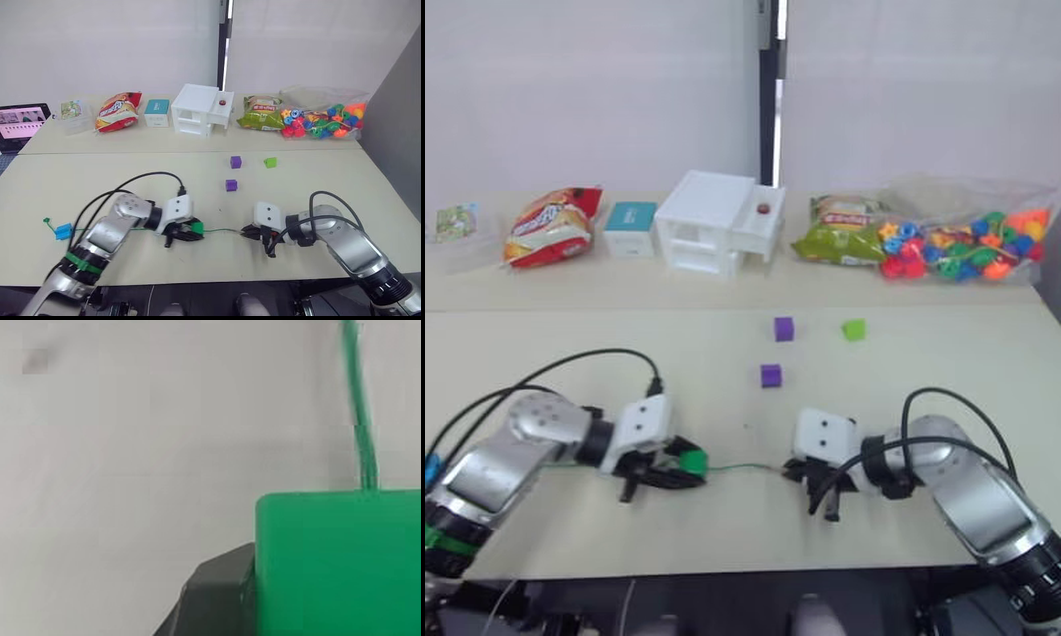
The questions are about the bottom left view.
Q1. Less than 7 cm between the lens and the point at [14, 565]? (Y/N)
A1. N

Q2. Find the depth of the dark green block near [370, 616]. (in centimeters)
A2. 7.1 cm

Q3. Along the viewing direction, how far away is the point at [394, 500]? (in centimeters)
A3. 7.8 cm

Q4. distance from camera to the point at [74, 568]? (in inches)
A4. 4.3 in

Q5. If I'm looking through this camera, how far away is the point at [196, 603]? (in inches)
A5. 2.9 in

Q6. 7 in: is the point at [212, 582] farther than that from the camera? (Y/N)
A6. N

